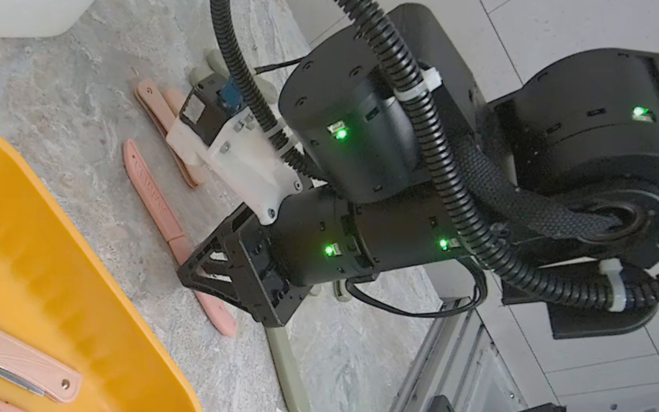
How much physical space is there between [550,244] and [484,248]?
0.100ft

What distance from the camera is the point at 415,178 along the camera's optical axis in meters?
0.27

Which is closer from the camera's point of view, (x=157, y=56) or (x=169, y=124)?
(x=169, y=124)

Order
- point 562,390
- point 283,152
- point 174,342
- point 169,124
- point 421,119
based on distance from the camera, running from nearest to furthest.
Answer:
1. point 421,119
2. point 283,152
3. point 174,342
4. point 169,124
5. point 562,390

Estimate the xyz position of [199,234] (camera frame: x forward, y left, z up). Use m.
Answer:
(0.425, 0.108, -0.022)

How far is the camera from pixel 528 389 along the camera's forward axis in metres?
0.84

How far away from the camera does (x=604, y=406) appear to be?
1.626 ft

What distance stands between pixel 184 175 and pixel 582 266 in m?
0.28

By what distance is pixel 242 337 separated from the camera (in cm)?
42.4

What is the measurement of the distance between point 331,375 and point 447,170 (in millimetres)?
313

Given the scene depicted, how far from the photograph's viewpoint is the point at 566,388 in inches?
32.53

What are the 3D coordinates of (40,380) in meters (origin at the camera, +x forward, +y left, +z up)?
(0.256, 0.161, -0.093)

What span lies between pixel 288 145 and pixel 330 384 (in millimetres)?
263

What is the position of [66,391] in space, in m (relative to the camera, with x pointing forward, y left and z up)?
(0.269, 0.151, -0.102)

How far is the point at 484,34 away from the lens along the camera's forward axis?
718mm

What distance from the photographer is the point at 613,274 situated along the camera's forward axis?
0.27 m

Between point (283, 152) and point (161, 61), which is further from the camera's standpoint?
point (161, 61)

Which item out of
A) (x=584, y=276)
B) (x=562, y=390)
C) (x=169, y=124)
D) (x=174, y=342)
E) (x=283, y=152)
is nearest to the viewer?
(x=584, y=276)

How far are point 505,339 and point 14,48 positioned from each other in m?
0.73

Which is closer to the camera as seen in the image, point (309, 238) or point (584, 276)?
point (584, 276)

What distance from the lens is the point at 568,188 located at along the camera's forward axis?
0.26 meters

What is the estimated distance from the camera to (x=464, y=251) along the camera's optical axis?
29.6 centimetres

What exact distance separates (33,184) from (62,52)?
0.17 metres
